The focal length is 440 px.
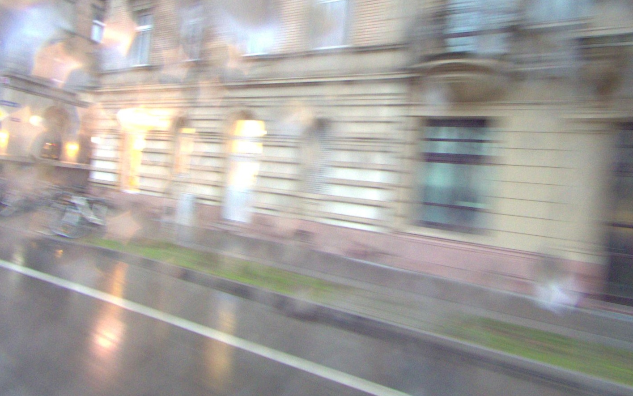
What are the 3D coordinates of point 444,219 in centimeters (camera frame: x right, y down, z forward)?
(303, 49, 1019)

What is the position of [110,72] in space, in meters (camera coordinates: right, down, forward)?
(-8.13, -4.78, 18.37)

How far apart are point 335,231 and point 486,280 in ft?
13.5

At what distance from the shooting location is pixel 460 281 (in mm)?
9268

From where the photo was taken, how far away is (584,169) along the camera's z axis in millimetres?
7988

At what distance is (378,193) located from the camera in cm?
1099

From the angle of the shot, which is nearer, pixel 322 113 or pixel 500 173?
pixel 500 173

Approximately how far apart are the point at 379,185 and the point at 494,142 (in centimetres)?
290

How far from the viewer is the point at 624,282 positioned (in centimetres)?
802

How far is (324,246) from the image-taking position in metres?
11.7

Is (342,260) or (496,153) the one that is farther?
(342,260)

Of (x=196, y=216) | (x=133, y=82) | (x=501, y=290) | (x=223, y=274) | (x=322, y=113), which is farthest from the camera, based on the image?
(x=133, y=82)

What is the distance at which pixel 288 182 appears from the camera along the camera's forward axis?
12728mm

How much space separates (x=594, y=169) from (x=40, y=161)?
3168 cm

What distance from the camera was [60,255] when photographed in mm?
10865

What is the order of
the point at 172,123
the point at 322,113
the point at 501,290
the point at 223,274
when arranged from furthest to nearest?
the point at 172,123, the point at 322,113, the point at 501,290, the point at 223,274

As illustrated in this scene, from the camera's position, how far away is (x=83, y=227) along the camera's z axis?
10.8 meters

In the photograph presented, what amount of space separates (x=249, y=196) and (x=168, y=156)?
383 cm

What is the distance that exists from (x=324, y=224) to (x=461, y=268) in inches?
153

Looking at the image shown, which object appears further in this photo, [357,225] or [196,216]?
[196,216]

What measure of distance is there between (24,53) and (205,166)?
21129mm

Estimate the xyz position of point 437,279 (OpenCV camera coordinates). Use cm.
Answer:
(264, 171, 939)

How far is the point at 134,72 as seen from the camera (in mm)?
17492
